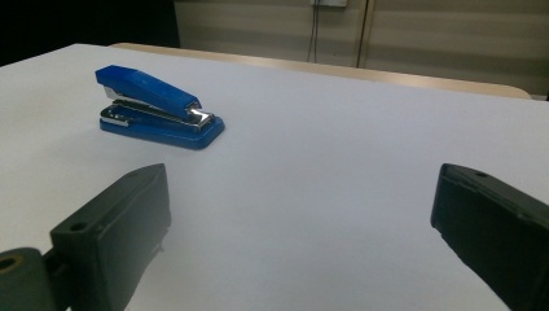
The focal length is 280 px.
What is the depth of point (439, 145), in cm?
25.7
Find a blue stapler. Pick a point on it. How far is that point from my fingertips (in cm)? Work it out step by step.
Where the fingertips would meet: at (296, 171), depth ≈ 11.2 cm
Blue stapler: at (153, 113), depth ≈ 27.8 cm
Ahead = object depth - fingertip depth = 27.8 - 11.2 = 16.6 cm
Right of the fingertips ≈ -12.8 cm
Down from the fingertips ≈ -4.8 cm
Total distance = √(ahead² + right² + down²) = √(16.6² + (-12.8)² + (-4.8)²) = 21.5 cm
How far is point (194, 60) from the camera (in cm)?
47.2
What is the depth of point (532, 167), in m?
0.227
